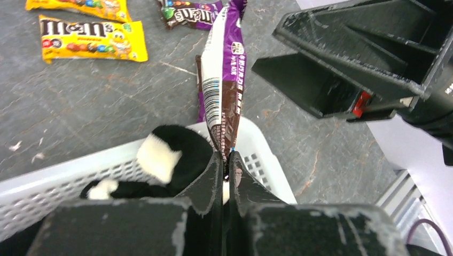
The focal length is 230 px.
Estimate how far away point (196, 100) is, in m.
0.370
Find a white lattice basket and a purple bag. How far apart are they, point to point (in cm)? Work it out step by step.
White lattice basket: at (33, 192), depth ≈ 17.6 cm
Purple bag: at (224, 57), depth ≈ 14.2 cm
Offset in the image plane ≈ 17.4 cm
Depth offset = 17.6 - 14.2 = 3.4 cm
Distance = √(offset in the image plane² + depth offset²) = √(17.4² + 3.4²) = 17.7 cm
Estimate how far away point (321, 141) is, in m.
0.463
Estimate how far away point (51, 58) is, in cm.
29.6
